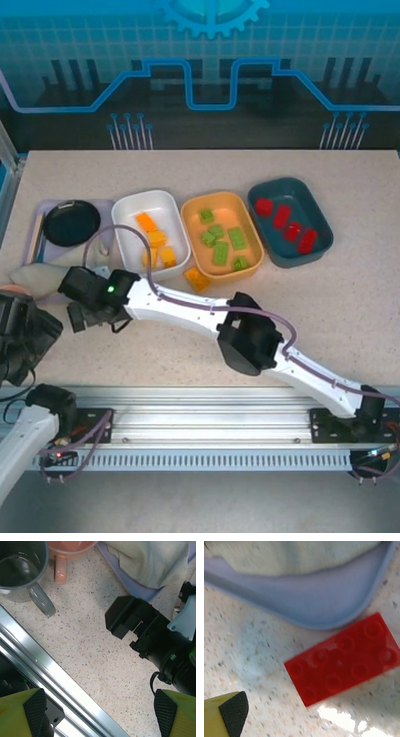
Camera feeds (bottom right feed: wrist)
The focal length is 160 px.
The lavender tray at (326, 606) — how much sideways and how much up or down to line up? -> Right by 0.1 cm, up by 4.6 cm
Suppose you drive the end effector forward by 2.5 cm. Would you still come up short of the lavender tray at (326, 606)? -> Yes
